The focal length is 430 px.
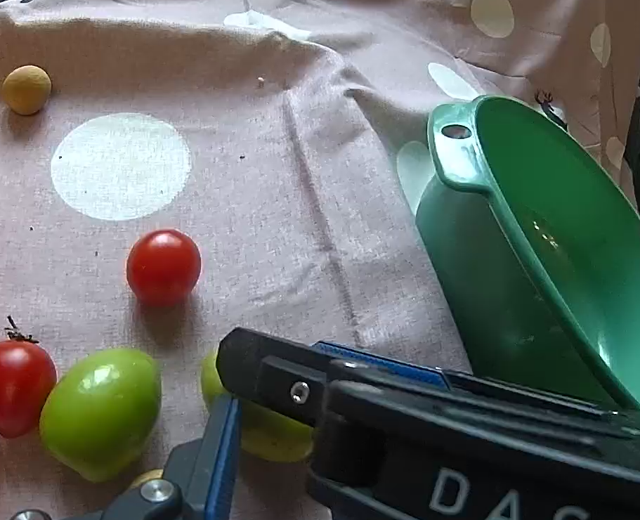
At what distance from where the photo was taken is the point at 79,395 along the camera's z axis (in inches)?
3.92

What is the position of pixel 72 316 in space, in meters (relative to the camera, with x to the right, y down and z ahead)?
(-0.091, 0.019, 0.139)

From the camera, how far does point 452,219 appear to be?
170 mm

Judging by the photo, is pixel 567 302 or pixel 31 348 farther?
pixel 567 302

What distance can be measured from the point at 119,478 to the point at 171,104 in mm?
184

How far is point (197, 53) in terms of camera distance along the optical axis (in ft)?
0.716

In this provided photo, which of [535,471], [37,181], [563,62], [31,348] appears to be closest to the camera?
[535,471]

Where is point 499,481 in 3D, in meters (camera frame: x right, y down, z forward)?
(0.020, 0.023, 0.039)

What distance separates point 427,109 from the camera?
0.941 ft

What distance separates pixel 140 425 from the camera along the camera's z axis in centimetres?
10.8

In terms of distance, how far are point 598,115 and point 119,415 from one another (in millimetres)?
655

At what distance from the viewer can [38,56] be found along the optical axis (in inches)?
6.94

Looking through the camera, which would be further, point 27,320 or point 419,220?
point 419,220

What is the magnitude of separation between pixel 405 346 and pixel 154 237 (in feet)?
0.336

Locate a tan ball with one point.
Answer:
(27, 89)

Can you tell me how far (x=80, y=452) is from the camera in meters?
0.094

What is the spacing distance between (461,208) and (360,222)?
4.7 cm

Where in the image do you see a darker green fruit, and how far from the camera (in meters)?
(101,412), 0.100 meters

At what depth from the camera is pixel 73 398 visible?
0.098 metres
